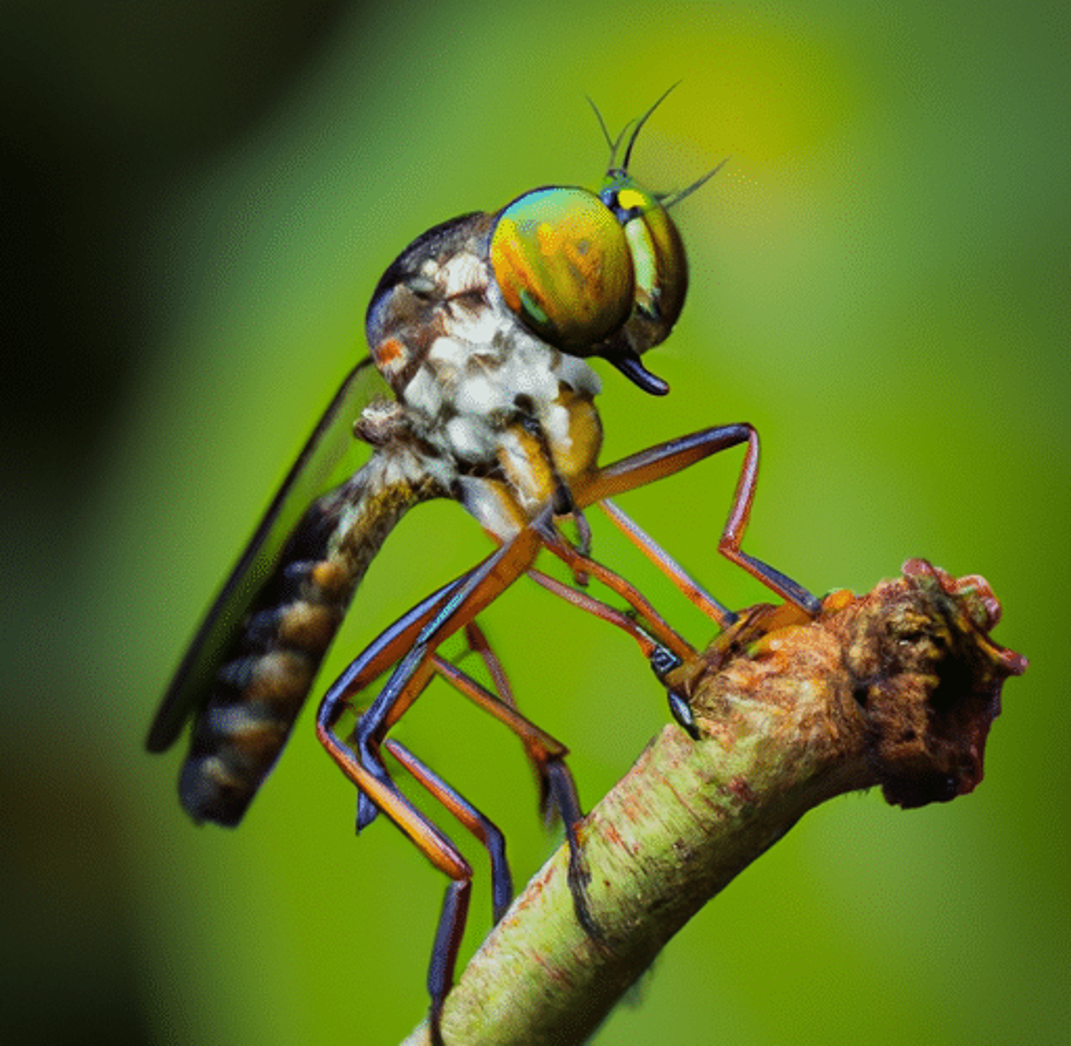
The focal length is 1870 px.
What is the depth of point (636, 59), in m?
0.035
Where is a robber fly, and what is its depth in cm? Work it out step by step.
Location: (484, 455)
Opposite edges: (233, 823), (651, 111)
Apparent size = √((651 - 233)² + (823 - 111)²) = 826 px
Physical size ≈ 1.3 cm
Distance = focal length · physical size / apparent size = 1870 · 1.3 / 826 = 2.9 cm
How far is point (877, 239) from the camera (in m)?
0.031
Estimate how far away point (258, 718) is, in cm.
3.0
